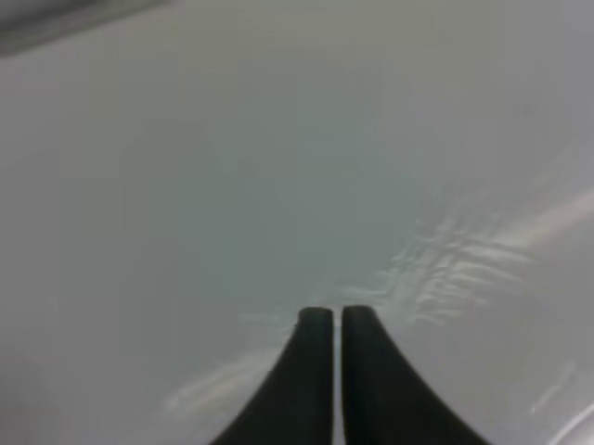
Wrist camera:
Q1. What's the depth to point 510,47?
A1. 17.8 inches

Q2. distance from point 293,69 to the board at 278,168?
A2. 3.1 inches

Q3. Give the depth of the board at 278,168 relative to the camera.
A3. 15.2 inches

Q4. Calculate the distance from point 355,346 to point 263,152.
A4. 11.7 inches

